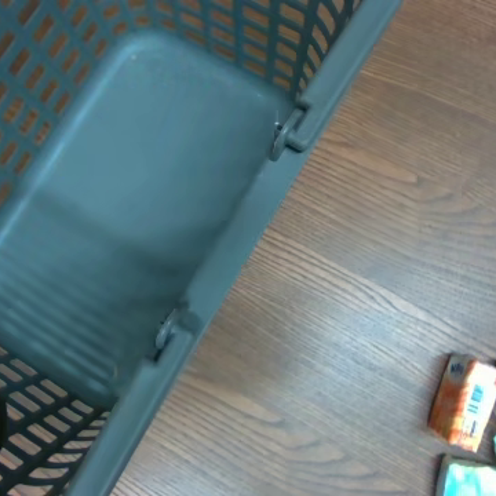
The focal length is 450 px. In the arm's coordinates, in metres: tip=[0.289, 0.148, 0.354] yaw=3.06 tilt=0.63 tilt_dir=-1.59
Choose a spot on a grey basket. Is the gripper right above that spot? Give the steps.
Grey basket: pixel (55, 145)
Where the gripper would land: (258, 346)
Offset right in the picture ~ -0.211 m
Offset up in the picture ~ 0.202 m
Picture right, in the arm's axes = (cos(yaw), sin(yaw)) = (cos(3.06), sin(3.06)) = (-0.997, 0.082)
Picture up, in the arm's axes = (-sin(yaw), cos(yaw)) = (-0.082, -0.997)
Move = offset right * picture right + offset up * picture up = -0.211 * (-0.997, 0.082) + 0.202 * (-0.082, -0.997) = (0.194, -0.219) m
Target = tip + move = (0.289, 0.148) + (0.194, -0.219) = (0.483, -0.071) m
Distance to move = sqrt(0.194**2 + (-0.219)**2) = 0.293 m
Lined up (within 0.02 m)? 0.293 >= 0.02, so no
